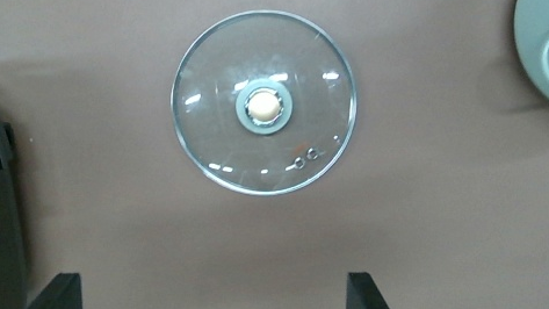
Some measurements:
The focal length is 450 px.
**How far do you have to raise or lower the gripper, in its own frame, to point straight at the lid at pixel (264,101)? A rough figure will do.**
Shift 4 cm up.

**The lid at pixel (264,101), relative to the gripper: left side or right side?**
Going by the photo, right.

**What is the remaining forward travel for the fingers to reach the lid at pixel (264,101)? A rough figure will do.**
Around 37 cm forward.

